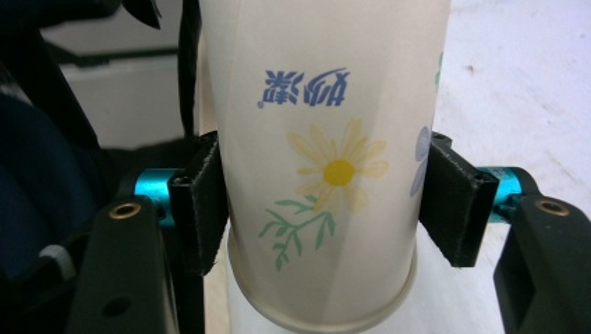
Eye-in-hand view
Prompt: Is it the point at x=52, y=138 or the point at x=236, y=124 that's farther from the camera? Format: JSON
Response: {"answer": "point at x=52, y=138"}

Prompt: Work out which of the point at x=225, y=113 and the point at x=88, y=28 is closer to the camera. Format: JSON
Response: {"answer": "point at x=225, y=113"}

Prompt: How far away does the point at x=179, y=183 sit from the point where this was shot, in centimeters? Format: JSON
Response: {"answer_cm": 8.0}

